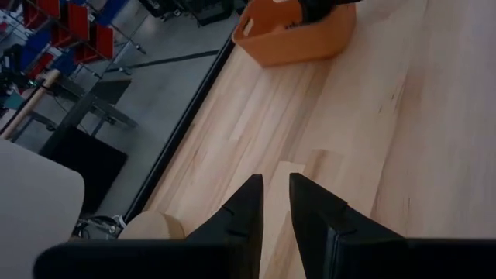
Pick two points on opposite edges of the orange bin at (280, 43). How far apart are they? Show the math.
Real size ≈ 20.6 cm
Opposite edges: (233, 33), (352, 33)
Size in the image = 352 - 233 = 119 px
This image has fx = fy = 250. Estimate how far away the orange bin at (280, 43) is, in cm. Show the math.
Depth = focal length · real size / size in the image = 250 · 20.6 / 119 = 43.3 cm
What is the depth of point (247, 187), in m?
0.089
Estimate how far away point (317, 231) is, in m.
0.071
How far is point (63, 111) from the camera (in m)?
2.499
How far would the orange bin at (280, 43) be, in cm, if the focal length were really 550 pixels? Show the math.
Depth = focal length · real size / size in the image = 550 · 20.6 / 119 = 95.2 cm
